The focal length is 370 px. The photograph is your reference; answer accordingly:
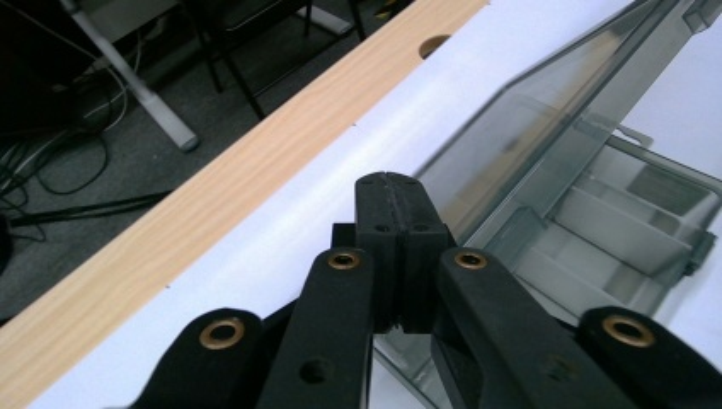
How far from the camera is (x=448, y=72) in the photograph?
34.4 cm

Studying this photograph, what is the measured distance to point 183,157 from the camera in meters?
1.289

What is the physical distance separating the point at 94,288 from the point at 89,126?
143.2 centimetres

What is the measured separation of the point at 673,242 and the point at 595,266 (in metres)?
0.047

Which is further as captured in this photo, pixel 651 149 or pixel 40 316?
pixel 40 316

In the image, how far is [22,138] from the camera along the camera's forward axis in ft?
4.742

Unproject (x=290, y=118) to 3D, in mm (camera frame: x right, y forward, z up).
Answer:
(-73, 381, 89)

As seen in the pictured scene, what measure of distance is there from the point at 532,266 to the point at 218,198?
0.872 ft

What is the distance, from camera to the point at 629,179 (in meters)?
0.242

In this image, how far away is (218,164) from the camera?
363 mm

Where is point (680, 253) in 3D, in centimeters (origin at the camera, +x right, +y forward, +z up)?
(16.7, 19.2, -2.5)

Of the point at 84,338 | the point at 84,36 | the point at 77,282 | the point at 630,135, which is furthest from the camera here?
the point at 84,36

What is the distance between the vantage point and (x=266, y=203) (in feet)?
0.990

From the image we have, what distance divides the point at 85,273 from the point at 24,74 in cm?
126.8

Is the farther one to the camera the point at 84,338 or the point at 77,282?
the point at 77,282

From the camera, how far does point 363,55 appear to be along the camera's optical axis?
415mm

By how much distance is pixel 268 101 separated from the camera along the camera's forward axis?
1380mm

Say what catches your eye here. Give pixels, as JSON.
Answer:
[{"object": "raised clear lid", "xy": [547, 120]}]
